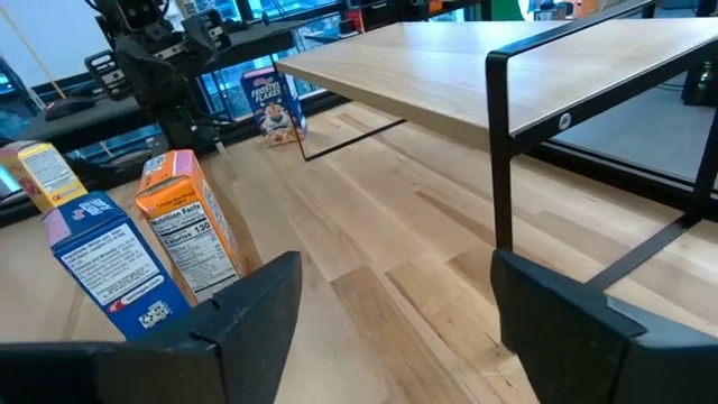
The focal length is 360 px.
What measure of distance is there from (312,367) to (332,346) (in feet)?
0.065

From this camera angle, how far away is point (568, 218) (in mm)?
321

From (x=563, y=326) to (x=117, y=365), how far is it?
0.075 metres

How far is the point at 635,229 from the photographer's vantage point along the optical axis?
0.292 metres

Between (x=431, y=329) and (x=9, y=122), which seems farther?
(x=9, y=122)

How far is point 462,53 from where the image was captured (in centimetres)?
29.0

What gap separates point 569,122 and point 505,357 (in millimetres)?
145

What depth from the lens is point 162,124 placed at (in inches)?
24.74

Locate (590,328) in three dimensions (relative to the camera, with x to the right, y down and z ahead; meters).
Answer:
(0.040, 0.023, 0.065)

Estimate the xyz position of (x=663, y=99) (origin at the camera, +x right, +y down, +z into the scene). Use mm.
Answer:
(1919, -664, 2323)

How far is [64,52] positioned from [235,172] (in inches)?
116.00

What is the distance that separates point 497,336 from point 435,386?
0.054 m

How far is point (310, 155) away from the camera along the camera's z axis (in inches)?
22.35

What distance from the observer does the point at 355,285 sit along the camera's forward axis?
12.05 inches

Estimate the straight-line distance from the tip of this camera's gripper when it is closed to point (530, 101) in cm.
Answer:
12.0

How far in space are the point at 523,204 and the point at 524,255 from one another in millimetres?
73

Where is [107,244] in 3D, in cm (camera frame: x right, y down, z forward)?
(-15.9, 2.6, 22.2)

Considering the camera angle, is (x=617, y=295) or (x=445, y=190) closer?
(x=617, y=295)

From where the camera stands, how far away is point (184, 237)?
0.873 ft

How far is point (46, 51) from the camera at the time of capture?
2.516 meters

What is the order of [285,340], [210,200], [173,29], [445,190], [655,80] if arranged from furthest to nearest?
1. [173,29]
2. [445,190]
3. [210,200]
4. [655,80]
5. [285,340]

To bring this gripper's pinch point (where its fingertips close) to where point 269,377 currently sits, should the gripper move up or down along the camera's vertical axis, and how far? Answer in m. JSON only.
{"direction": "down", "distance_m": 0.021}

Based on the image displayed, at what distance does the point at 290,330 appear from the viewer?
9.5cm

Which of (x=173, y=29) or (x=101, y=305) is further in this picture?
(x=173, y=29)

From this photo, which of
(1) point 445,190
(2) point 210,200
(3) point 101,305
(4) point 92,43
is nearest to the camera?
(3) point 101,305

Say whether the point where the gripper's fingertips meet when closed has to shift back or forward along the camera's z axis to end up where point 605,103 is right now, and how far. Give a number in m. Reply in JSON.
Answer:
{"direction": "forward", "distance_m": 0.069}

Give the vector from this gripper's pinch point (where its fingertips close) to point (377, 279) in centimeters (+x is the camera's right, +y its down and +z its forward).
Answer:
(-0.1, 4.7, 19.8)
